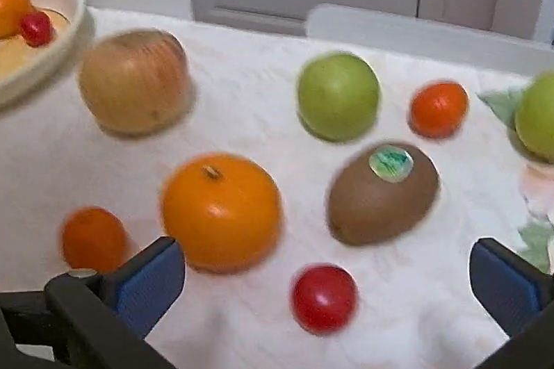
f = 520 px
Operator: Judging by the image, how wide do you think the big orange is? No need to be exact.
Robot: Best guess: 0.06 m.
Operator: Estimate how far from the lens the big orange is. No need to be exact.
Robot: It's 0.24 m away.
